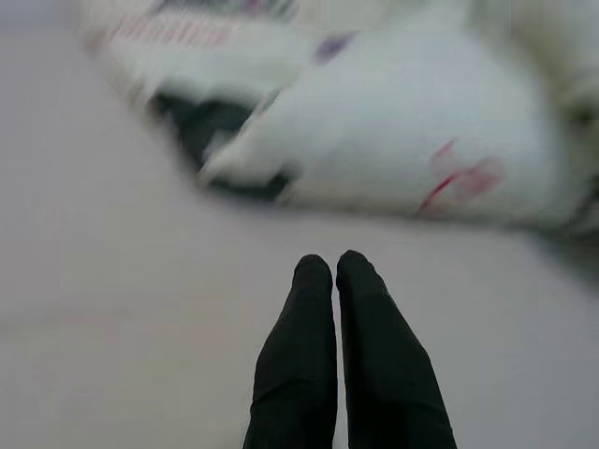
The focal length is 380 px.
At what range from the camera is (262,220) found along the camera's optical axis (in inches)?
11.37

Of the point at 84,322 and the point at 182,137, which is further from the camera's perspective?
the point at 182,137

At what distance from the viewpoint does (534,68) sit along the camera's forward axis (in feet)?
0.961

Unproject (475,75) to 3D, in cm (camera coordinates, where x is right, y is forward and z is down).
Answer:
(13.1, 28.4, -11.2)

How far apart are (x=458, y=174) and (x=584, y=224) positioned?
0.349ft

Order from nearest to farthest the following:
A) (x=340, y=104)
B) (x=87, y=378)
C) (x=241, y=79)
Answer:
(x=87, y=378) < (x=340, y=104) < (x=241, y=79)

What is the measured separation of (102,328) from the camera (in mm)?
223

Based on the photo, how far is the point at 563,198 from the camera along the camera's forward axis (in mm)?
285

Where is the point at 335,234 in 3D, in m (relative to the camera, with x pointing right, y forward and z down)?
(0.024, 0.282, 0.008)

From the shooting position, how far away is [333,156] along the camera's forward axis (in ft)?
0.926

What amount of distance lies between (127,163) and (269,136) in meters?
0.145

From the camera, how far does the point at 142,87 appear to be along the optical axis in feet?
1.348

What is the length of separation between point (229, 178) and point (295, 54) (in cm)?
22.6

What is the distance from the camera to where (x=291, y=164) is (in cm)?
28.6

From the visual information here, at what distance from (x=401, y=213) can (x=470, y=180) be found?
56mm

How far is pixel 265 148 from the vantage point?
0.928 feet

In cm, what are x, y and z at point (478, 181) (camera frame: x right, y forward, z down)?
(13.1, 28.2, -3.2)

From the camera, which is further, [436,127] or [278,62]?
[278,62]

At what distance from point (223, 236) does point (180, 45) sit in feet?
1.002

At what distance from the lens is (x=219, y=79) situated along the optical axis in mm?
377

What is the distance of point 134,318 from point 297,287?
18.0 cm

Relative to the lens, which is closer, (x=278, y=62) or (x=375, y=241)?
(x=375, y=241)

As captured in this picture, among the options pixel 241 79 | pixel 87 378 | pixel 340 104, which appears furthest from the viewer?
pixel 241 79
